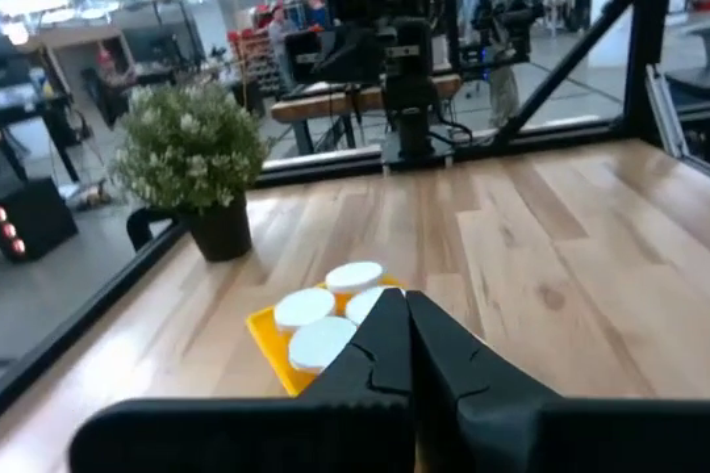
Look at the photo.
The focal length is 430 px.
- Tapping the plant on its right side as the camera sees it: will that move the plant away from the round white cap at (354, 276)?
a) no
b) yes
- b)
- Facing the same way as the lens, would the plant be off to your left or right?
a) left
b) right
- a)
- Suppose you tipped the photo onto its side so its top edge faced right. Which of the round white cap at (354, 276) or the plant would sit nearer the left edge?
a) the plant
b) the round white cap
- b)
